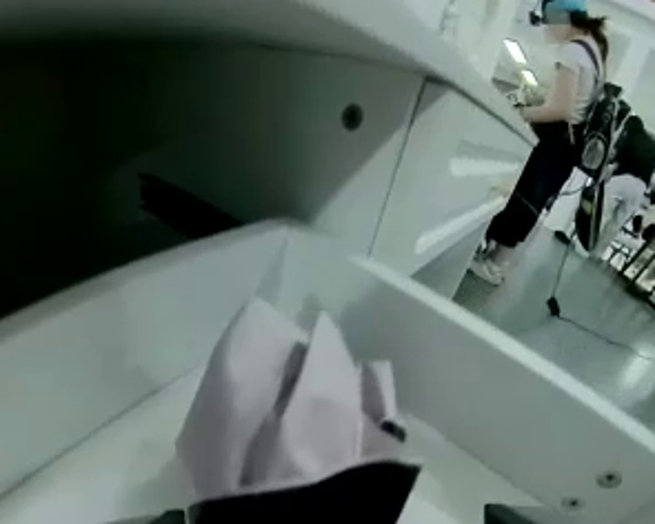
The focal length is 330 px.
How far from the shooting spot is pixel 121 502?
0.368ft

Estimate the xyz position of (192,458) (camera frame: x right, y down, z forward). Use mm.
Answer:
(-58, 79, 118)

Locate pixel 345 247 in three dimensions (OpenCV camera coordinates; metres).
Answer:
(0.011, -0.009, 0.214)

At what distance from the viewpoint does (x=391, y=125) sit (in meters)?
0.192

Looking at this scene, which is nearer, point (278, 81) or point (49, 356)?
point (49, 356)

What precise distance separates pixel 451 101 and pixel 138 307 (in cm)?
22.0

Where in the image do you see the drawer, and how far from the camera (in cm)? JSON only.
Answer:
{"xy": [505, 378], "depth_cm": 16.4}

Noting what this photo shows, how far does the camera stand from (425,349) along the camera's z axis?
0.624ft

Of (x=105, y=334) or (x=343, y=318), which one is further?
(x=343, y=318)

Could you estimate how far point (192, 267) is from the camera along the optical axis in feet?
0.540

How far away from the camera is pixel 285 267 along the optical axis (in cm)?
22.9

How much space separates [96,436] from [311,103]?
0.226m

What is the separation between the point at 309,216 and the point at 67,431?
0.188 m

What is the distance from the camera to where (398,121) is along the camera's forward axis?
0.621 feet

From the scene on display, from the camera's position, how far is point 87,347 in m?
0.126

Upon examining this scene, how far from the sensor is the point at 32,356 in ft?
0.344

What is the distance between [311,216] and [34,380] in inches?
7.12
